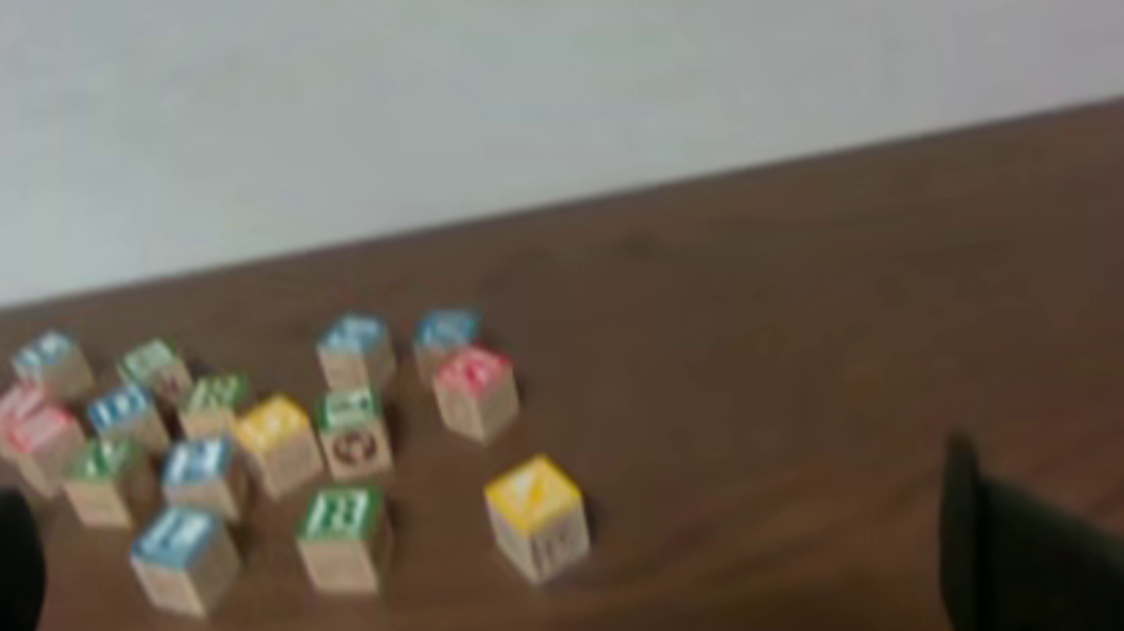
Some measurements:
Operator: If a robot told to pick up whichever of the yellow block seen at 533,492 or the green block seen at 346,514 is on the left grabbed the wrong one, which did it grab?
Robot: the yellow block
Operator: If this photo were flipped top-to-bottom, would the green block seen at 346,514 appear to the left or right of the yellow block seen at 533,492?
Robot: left
